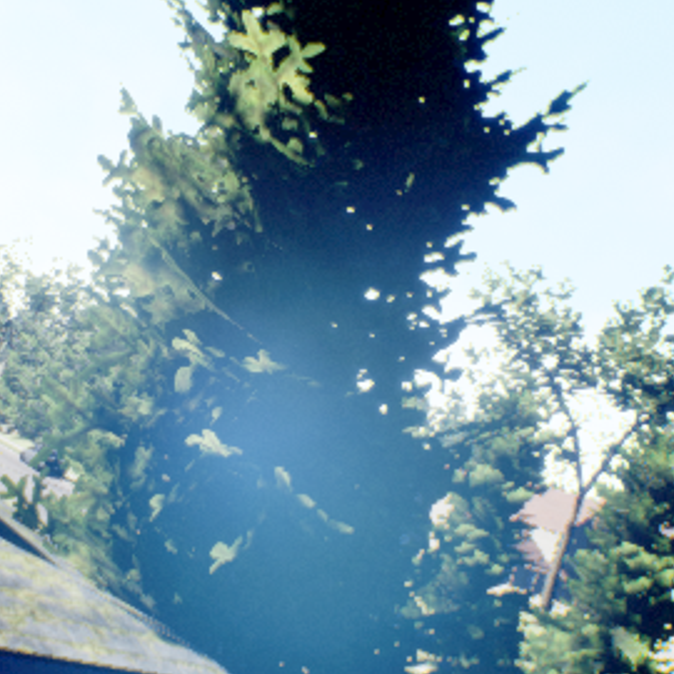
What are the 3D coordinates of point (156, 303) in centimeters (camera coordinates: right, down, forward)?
(-207, -38, 880)

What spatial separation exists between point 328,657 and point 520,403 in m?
23.6

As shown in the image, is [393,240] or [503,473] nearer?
[393,240]

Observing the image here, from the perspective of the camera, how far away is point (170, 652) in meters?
7.24

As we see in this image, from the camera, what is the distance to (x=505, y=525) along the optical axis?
32.2 meters

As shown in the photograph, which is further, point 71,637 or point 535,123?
point 535,123

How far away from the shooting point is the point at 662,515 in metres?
28.8

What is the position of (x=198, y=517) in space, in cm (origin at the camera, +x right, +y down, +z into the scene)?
(-171, 219, 950)

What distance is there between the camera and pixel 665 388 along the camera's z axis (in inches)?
2043

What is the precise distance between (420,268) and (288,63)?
2.81m

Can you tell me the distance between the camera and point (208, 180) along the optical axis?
981cm

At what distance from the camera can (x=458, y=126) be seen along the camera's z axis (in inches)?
317

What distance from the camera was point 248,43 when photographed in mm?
7942

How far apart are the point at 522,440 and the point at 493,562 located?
5.21m

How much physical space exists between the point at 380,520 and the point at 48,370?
2451 inches

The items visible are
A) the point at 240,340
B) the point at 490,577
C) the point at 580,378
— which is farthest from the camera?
the point at 580,378

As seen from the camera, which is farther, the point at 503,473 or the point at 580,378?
the point at 580,378

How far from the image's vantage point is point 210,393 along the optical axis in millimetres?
8739

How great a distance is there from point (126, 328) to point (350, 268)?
3.10m

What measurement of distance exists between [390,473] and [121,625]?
2.99m

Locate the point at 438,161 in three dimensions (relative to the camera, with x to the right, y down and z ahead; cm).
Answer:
(93, -175, 834)

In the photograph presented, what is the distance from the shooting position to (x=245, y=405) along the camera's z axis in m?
8.81

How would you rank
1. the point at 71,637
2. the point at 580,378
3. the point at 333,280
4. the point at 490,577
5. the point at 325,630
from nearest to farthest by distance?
1. the point at 71,637
2. the point at 333,280
3. the point at 325,630
4. the point at 490,577
5. the point at 580,378
